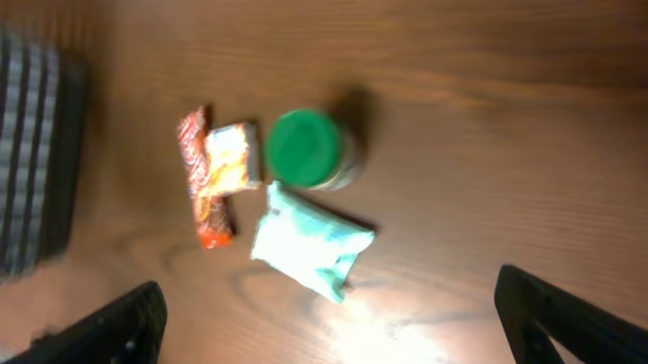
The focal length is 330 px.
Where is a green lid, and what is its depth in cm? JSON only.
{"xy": [305, 145], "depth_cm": 26.8}
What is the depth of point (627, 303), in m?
0.250
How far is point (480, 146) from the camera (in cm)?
29.5
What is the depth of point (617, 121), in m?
0.258
